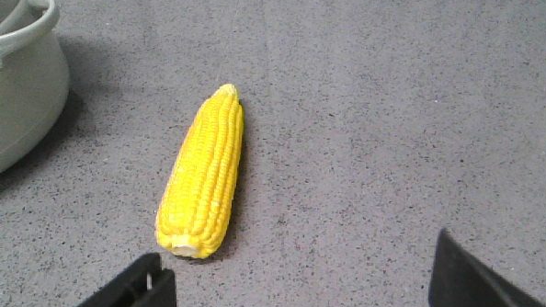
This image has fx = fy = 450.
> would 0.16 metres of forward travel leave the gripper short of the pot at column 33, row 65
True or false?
true
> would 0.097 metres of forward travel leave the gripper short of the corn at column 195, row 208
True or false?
true
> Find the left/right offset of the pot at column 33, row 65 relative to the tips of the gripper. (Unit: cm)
left by 21 centimetres
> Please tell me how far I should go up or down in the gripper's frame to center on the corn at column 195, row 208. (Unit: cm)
down by 7 centimetres
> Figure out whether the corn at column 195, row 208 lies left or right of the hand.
left
